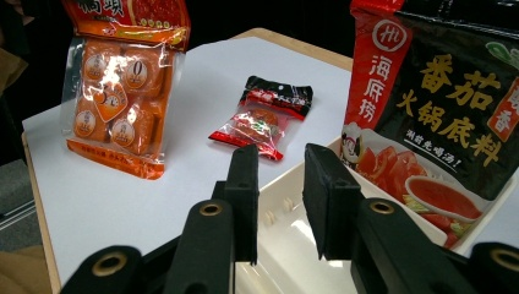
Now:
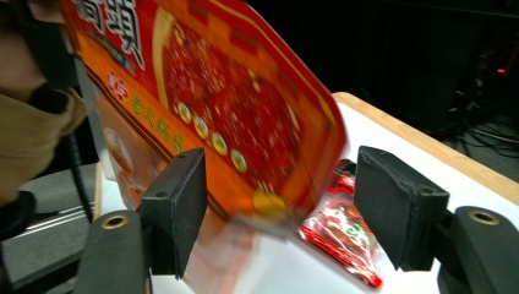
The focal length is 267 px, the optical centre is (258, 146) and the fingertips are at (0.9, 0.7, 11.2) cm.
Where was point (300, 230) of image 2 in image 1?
[217, 136]
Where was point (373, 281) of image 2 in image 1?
[275, 155]
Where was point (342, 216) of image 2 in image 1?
[249, 117]
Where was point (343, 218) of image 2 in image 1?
[250, 119]
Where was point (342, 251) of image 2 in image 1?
[250, 142]
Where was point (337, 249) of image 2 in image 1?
[246, 141]
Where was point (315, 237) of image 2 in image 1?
[229, 137]
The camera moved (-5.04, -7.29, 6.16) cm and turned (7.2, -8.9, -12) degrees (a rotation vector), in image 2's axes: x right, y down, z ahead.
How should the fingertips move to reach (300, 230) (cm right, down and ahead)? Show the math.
In image 1: (217, 136)
Lens distortion: small
Corrected for the turn = (217, 136) rotated by (-7.2, 8.9, 12) degrees = (258, 165)
Disparity in y = 165 - 230 = -65 px
Pixels from centre = 165 - 146 = 19 px
Depth = (focal length * move down - pixels from centre * move ahead) / disparity = (267 * (-7.29) - 19 * 6.16) / (-65) = (-1946.43 - 117.04) / (-65) = -2063.47 / (-65) = 31.7 cm
Right of the camera = (x - centre x) * depth / focal length = (300 - 258) * 31.7 / 267 = 5.0 cm
Down from the camera = (y - centre y) * depth / focal length = (230 - 146) * 31.7 / 267 = 10.0 cm
Offset = (right, down, depth) - fingertips = (5.0, 10.0, 31.7) - (0.9, 0.7, 11.2) = (4.1, 9.3, 20.5) cm
Would closing now pinch that exact spot? no
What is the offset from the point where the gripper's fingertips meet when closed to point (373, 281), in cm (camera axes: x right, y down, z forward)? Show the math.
In image 1: (275, 155)
Lens distortion: small
Corrected for the turn = (275, 155) rotated by (-7.2, 8.9, 12) degrees = (312, 197)
Disparity in y = 197 - 281 = -84 px
Pixels from centre = 197 - 146 = 51 px
Depth = (focal length * move down - pixels from centre * move ahead) / disparity = (267 * (-7.29) - 51 * 6.16) / (-84) = (-1946.43 - 314.16) / (-84) = -2260.59 / (-84) = 26.9 cm
Right of the camera ~ 11.7 cm
Down from the camera ~ 13.7 cm
Offset = (right, down, depth) - fingertips = (11.7, 13.7, 26.9) - (0.9, 0.7, 11.2) = (10.8, 13.0, 15.7) cm
Would closing now pinch that exact spot? no
